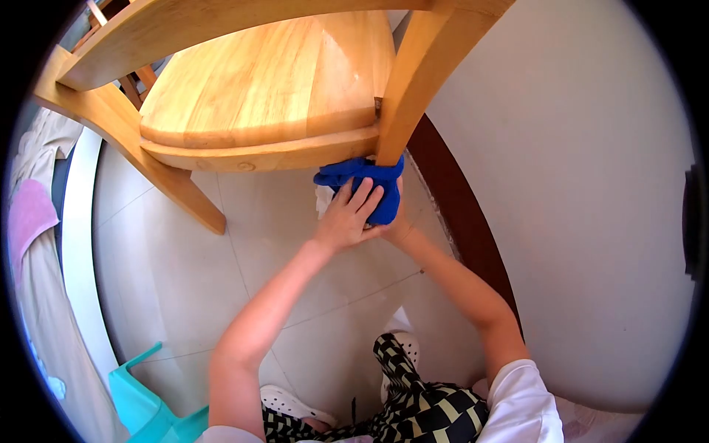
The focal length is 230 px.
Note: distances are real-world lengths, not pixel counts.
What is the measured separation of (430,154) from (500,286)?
0.41 m

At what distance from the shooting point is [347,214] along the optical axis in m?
0.34

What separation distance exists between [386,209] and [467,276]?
17.6 centimetres

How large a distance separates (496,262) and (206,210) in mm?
726

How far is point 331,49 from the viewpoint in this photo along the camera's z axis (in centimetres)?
26.0

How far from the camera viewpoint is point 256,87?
22.9cm

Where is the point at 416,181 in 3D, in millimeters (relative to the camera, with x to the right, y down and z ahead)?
(191, -129, 685)

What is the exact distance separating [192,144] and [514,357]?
0.51 metres

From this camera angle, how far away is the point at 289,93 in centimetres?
23.1

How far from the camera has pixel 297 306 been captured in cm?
68.5

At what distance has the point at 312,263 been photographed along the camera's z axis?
1.099 ft

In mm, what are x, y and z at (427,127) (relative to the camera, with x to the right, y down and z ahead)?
(200, -264, 571)

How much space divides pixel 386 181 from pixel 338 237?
118 mm

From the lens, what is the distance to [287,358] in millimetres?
530

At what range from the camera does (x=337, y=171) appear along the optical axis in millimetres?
296

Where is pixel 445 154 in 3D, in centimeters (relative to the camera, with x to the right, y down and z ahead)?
(23.6, -17.9, 54.6)

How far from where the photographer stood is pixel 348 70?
0.25 meters

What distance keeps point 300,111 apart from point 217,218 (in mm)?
442
